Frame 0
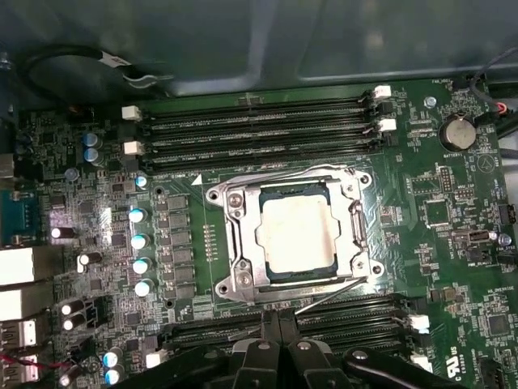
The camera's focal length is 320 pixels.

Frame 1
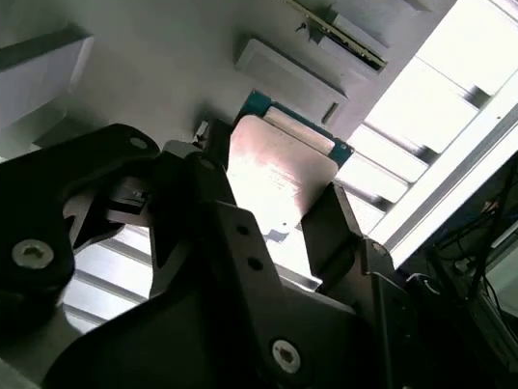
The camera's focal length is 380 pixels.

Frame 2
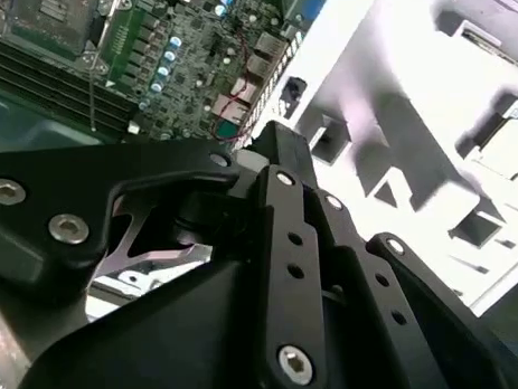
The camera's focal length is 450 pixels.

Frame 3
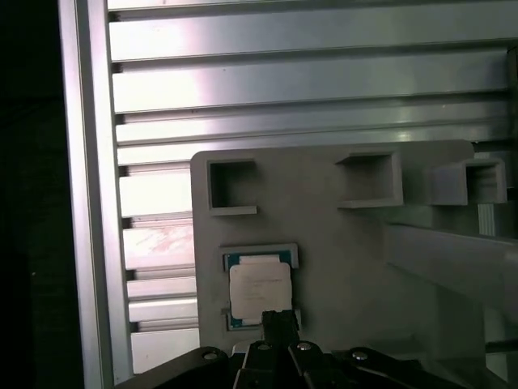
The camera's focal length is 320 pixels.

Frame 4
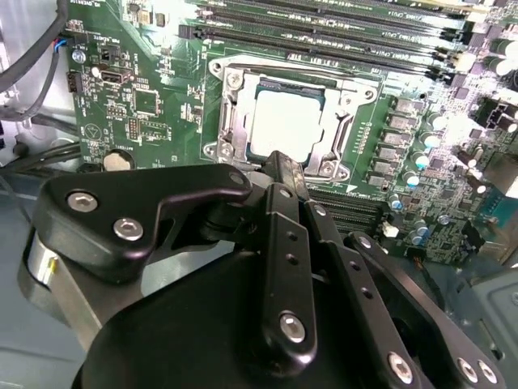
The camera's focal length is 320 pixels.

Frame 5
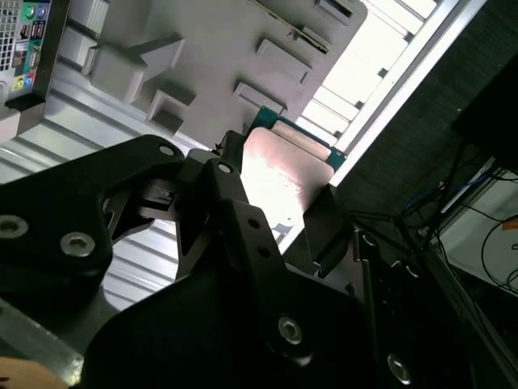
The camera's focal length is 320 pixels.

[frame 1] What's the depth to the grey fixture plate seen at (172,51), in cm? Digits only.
19.0
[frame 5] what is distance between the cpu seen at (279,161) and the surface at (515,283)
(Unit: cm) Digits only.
180.5
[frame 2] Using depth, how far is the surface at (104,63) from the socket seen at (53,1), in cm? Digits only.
5.6
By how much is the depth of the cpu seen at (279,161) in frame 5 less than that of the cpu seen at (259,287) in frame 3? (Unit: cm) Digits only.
7.9
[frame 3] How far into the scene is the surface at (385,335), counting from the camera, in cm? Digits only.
24.2
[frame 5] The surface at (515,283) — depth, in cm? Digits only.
145.0
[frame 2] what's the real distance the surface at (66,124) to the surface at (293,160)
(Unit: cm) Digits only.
29.0
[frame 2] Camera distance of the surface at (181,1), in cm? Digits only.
31.5
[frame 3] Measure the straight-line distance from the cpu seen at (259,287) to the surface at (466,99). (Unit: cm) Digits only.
21.7
